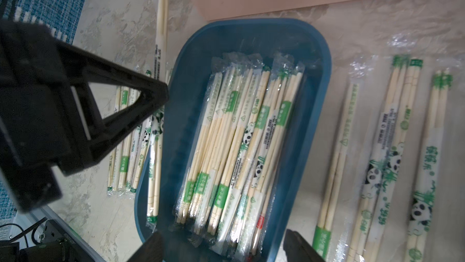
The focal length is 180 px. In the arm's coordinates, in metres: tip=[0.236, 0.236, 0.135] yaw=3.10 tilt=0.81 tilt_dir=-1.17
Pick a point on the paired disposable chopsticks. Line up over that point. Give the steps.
Paired disposable chopsticks: pixel (236, 142)
Going straight down, the gripper lands at: (266, 219)
Gap right in the image ≈ -0.032 m
Gap up in the image ≈ 0.084 m
Image right, in the arm's axes = (cos(yaw), sin(yaw)) = (cos(3.10), sin(3.10)) = (-0.999, 0.042)
Image up, in the arm's axes = (-sin(yaw), cos(yaw)) = (-0.042, -0.999)
Move = gap right · image right + gap up · image up = -0.032 · (-0.999, 0.042) + 0.084 · (-0.042, -0.999) = (0.028, -0.085) m
Target = tip + move = (0.236, 0.236) + (0.028, -0.085) = (0.264, 0.151) m
Distance to move = √(0.028² + (-0.085)²) = 0.089 m
Lined up before the move (within 0.02 m)? 0.089 ≥ 0.02, so no
